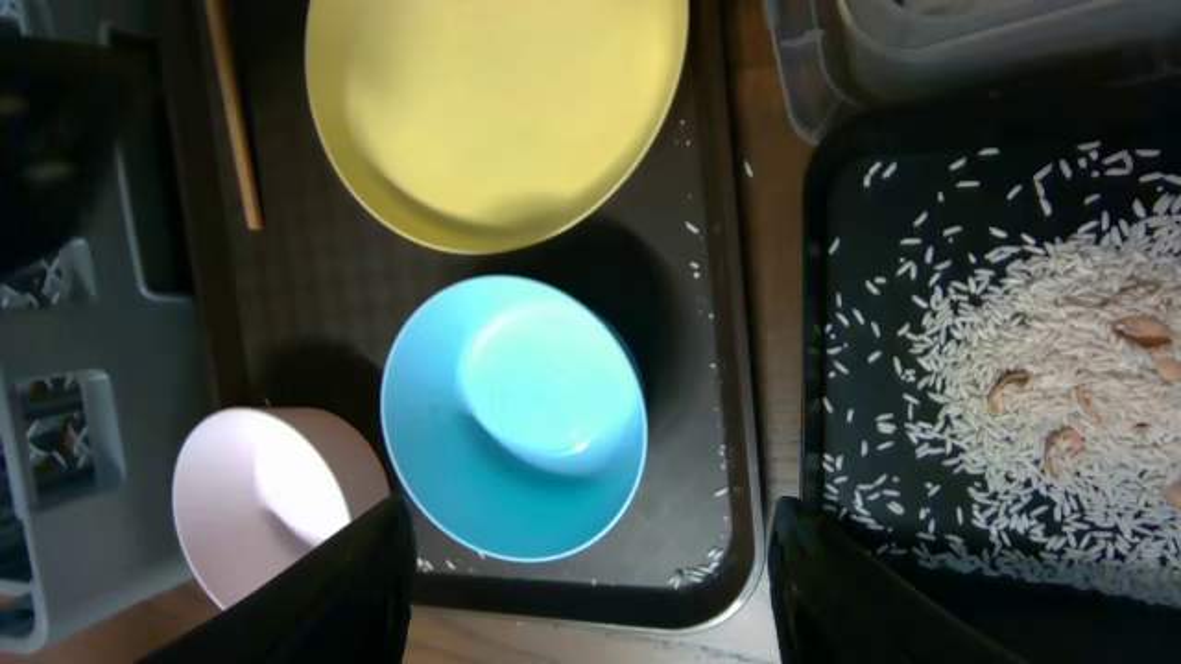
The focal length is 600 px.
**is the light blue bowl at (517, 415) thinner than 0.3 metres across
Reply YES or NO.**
YES

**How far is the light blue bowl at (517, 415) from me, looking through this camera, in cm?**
29.2 centimetres

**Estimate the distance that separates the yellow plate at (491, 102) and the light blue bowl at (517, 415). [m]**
0.148 metres

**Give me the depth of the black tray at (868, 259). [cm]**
23.7 centimetres

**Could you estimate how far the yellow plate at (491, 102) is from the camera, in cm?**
27.6 centimetres

